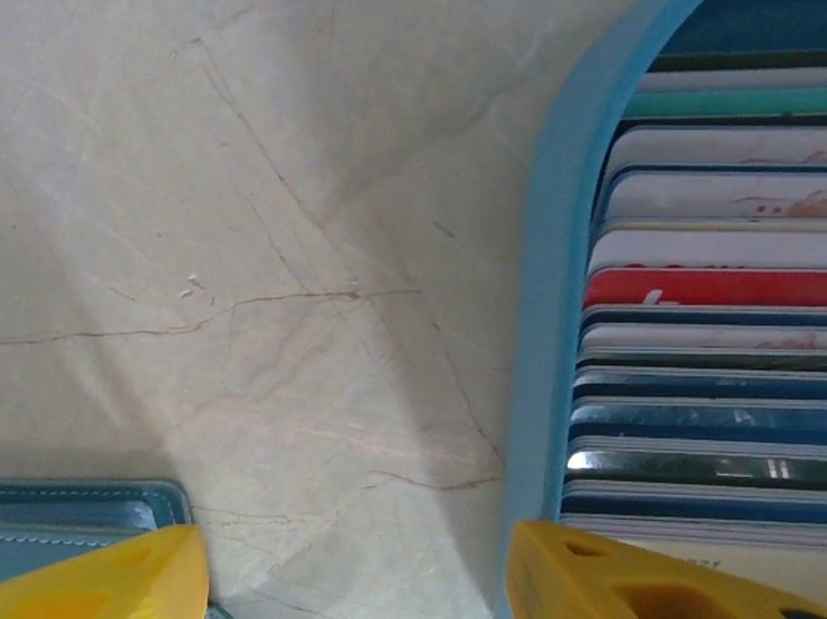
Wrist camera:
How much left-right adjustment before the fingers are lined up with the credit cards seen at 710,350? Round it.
The off-center distance of the credit cards seen at 710,350 from the gripper centerline is 6 cm right.
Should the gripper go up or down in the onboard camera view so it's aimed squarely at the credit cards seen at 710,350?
Per the wrist feed, pointing the jaws at the credit cards seen at 710,350 needs a move up.
